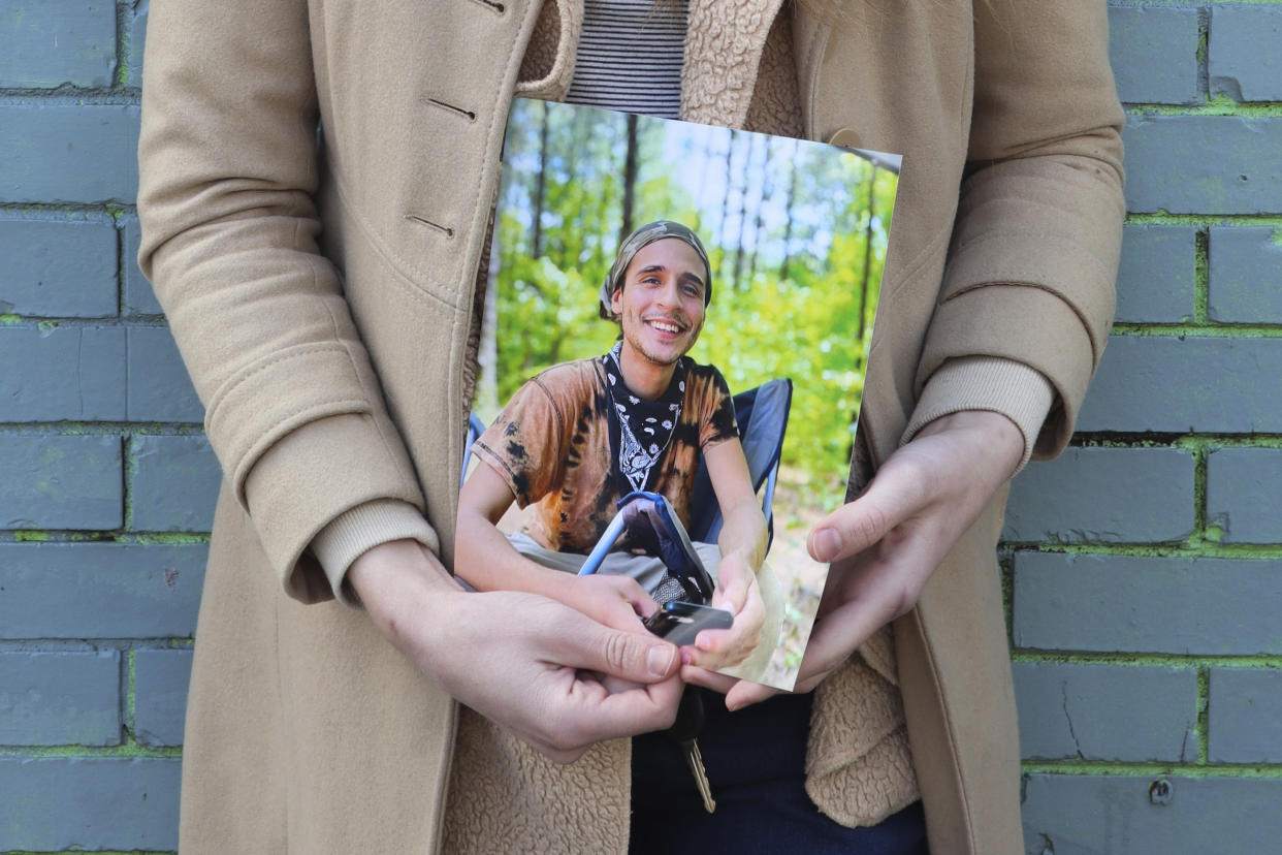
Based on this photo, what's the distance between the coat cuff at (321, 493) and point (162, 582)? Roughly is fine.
40cm.

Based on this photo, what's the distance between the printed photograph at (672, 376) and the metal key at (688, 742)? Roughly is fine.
20cm.

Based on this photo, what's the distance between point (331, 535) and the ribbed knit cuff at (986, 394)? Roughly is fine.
35cm.

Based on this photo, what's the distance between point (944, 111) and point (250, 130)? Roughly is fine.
37cm.

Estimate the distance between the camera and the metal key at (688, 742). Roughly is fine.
85cm.

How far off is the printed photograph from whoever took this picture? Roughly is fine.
77cm.

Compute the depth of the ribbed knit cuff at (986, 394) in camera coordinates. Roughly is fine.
87cm.

